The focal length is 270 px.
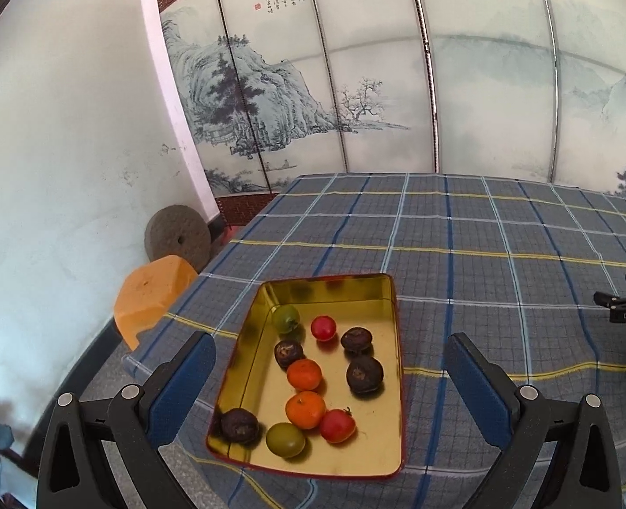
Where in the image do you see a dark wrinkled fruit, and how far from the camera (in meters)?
[356, 340], 0.284 meters

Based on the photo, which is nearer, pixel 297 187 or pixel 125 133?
pixel 297 187

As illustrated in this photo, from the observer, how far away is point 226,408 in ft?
0.782

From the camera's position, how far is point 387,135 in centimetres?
101.5

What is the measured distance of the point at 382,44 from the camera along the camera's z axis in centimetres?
77.0

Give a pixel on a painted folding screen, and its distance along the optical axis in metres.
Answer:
(415,86), 0.798 metres

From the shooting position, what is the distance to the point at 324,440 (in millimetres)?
220

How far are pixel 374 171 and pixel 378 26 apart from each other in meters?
0.654

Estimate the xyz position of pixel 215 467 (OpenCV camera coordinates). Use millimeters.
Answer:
(-131, 276, 256)

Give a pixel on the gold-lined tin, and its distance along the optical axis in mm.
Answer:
[256,308], 338 mm

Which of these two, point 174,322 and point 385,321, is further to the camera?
point 174,322

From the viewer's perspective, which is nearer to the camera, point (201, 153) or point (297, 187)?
point (297, 187)

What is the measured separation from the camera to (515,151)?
0.742 m

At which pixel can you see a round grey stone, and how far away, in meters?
[178,237], 1.523 meters

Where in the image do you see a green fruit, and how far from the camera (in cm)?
(286,319), 32.6 cm

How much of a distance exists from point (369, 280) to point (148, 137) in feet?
5.386

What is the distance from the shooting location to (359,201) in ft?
1.953

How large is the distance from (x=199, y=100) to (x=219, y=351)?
153.6 cm

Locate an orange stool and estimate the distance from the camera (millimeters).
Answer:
[150,299], 740 millimeters

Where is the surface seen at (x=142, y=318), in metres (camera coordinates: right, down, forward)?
(-0.547, 0.204, 0.727)

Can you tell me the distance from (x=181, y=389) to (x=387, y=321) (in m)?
0.282

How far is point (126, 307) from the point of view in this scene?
73.5 cm

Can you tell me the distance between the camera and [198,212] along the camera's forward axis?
5.881ft
